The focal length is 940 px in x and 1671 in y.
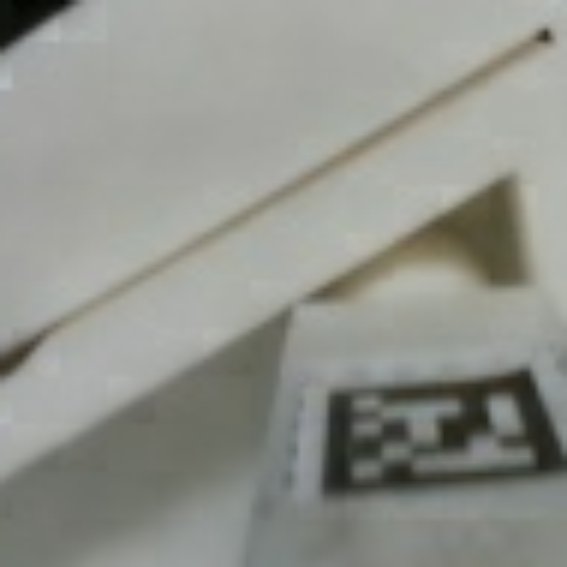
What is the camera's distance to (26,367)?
132 millimetres

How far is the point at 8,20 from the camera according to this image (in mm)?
155

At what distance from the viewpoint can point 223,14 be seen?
12.0cm

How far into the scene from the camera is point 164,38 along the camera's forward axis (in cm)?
12.2

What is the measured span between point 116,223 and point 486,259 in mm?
48

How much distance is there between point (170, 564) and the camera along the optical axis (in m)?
0.150

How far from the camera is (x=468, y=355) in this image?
0.094 metres

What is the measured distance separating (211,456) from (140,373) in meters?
0.026

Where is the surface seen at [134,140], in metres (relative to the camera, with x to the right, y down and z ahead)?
(-0.019, -0.010, 0.124)

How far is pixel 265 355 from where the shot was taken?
0.147 metres

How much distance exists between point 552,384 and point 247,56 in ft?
0.161

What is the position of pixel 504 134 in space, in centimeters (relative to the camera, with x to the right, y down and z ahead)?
(2.7, -1.0, 11.2)

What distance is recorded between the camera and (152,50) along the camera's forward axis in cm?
12.2

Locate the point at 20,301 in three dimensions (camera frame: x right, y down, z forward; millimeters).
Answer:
(-35, 1, 131)

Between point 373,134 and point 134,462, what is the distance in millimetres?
54

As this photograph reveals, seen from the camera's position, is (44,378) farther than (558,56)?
Yes

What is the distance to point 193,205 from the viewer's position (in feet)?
0.405

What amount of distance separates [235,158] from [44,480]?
0.161 ft

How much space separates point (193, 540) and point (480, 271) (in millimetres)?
55
